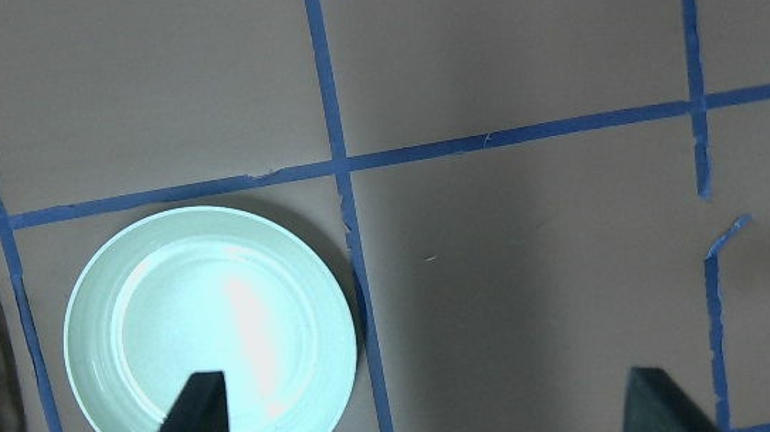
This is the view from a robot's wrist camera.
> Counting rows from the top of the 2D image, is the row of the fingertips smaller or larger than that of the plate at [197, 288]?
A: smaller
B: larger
B
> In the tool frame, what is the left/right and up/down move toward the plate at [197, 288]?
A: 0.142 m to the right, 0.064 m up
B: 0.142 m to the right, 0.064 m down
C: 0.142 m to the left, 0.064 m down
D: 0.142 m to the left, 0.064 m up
C
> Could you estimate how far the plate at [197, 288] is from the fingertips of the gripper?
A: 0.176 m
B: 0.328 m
B
